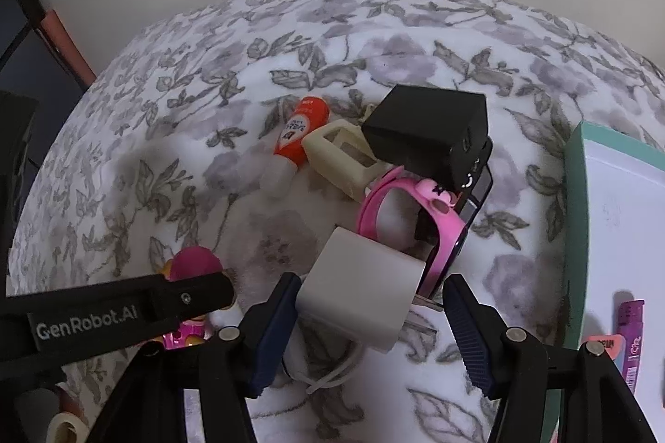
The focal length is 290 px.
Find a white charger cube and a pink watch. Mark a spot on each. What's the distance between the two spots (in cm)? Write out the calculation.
White charger cube: at (360, 286), depth ≈ 10.3 cm
Pink watch: at (437, 203), depth ≈ 11.8 cm
Gap in the image plane ≈ 4.5 cm
Depth gap = 11.8 − 10.3 = 1.5 cm
Total distance = √(gap in the image plane² + depth gap²) = √(4.5² + 1.5²) = 4.7 cm
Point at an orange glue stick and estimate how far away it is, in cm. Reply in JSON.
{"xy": [311, 112], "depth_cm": 18.6}
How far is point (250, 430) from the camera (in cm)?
4.4
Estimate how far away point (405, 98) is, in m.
0.136
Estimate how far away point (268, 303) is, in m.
0.089
